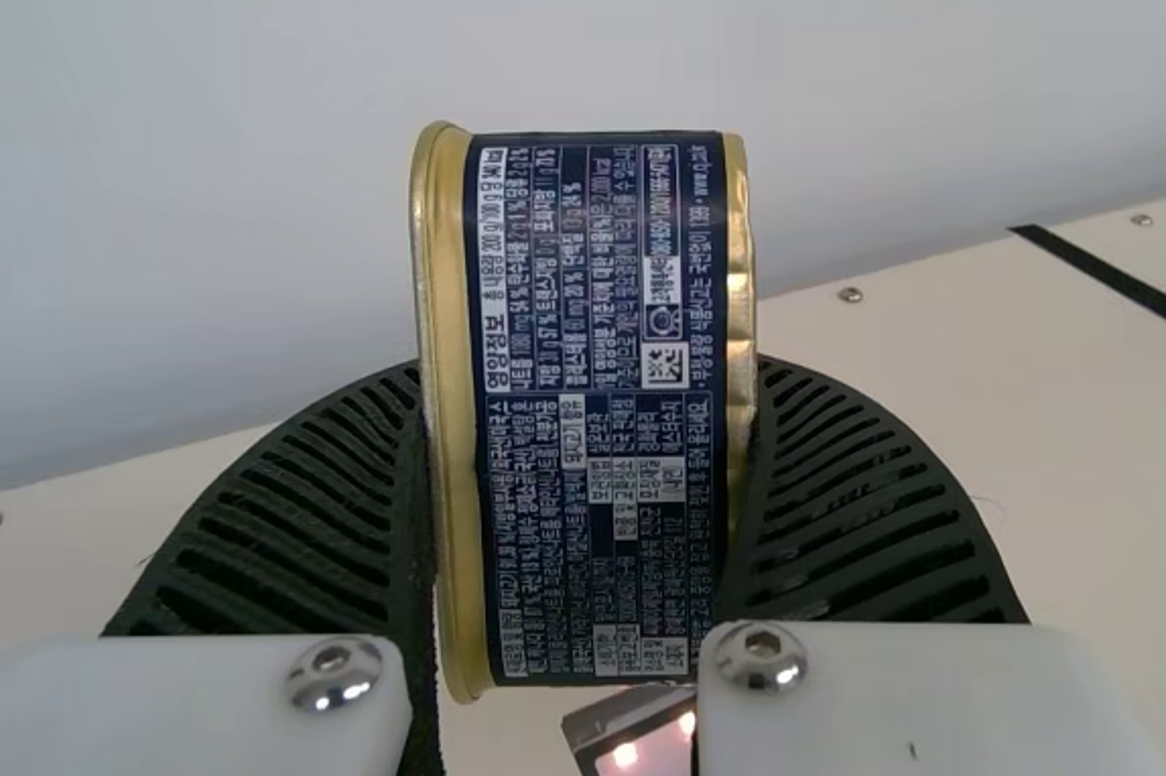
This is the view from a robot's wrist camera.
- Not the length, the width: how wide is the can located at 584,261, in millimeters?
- 46 mm.
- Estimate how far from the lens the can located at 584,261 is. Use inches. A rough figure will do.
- 4 in.
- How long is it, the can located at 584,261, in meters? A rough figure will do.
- 0.08 m.
